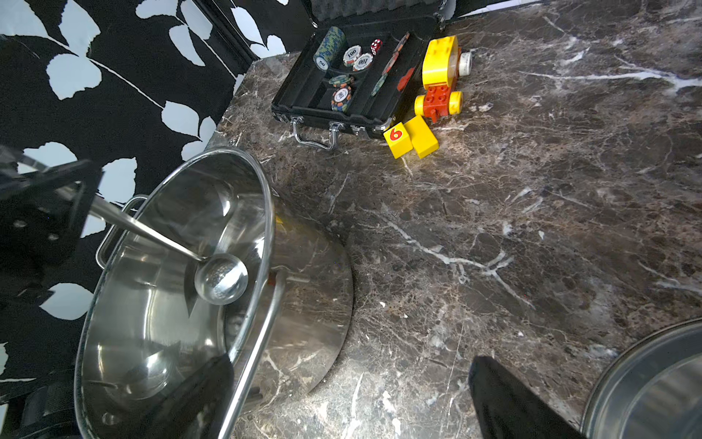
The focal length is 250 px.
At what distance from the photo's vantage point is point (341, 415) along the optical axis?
0.28 metres

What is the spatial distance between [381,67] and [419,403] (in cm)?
45.2

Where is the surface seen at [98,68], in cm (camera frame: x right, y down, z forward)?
(-51.2, -30.3, 50.6)

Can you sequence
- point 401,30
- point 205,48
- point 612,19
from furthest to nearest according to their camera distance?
point 205,48 > point 401,30 > point 612,19

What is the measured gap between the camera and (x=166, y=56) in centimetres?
59.0

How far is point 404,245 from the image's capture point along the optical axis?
0.31 m

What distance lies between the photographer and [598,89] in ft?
0.91

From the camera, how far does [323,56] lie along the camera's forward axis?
467 mm

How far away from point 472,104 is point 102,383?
521 millimetres

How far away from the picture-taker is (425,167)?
0.34m

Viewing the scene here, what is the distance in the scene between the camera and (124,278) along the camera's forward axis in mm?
296

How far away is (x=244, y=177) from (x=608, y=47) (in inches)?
17.56

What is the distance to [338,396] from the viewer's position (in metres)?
0.28

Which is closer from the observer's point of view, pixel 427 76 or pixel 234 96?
pixel 427 76

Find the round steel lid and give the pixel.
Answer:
(653, 388)

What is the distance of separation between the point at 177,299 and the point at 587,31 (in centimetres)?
61.5

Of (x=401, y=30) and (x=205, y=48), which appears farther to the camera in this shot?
(x=205, y=48)

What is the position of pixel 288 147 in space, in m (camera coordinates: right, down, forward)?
(-0.118, -0.144, 0.490)

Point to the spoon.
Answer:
(221, 279)
